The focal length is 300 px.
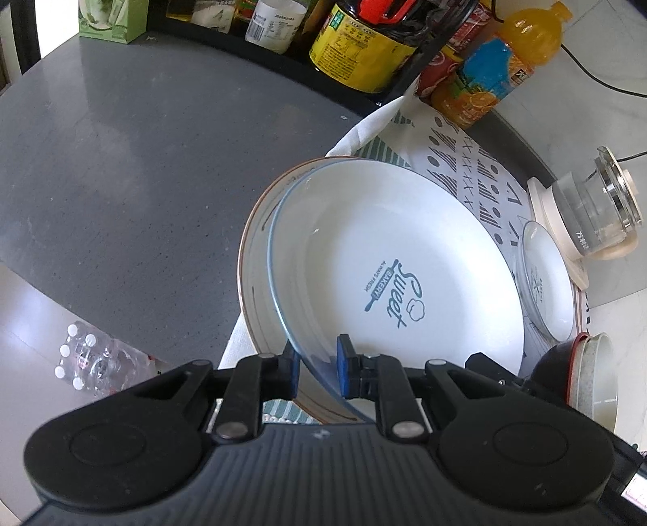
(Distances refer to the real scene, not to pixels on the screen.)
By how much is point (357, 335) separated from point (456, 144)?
339 millimetres

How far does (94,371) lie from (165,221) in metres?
0.112

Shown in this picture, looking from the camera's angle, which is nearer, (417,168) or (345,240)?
(345,240)

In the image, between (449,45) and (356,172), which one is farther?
(449,45)

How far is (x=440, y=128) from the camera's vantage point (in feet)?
1.200

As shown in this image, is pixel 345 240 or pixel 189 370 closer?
pixel 189 370

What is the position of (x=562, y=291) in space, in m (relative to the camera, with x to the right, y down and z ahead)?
(0.378, 0.033, 0.356)

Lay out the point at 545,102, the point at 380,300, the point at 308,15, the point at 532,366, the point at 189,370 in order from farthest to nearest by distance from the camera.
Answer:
the point at 545,102 → the point at 532,366 → the point at 308,15 → the point at 380,300 → the point at 189,370

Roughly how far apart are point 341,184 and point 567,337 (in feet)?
1.269

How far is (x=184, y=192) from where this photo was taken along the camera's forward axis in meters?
0.199

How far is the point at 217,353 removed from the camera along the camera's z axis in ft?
0.574

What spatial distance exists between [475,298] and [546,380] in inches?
5.37

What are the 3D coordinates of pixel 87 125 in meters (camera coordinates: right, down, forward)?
(-0.200, -0.125, 0.177)

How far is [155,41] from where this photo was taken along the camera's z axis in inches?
9.02

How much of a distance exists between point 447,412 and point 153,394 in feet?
0.273

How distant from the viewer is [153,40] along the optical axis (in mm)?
229

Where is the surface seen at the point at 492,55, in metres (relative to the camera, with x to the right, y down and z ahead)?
(0.231, -0.288, 0.274)

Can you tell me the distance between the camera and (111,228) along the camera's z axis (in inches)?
6.63

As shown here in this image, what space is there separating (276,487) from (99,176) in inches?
9.15

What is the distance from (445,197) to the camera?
8.87 inches

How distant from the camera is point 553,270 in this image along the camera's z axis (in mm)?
367

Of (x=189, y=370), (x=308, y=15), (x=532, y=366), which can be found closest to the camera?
(x=189, y=370)

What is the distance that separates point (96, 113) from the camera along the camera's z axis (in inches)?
7.20
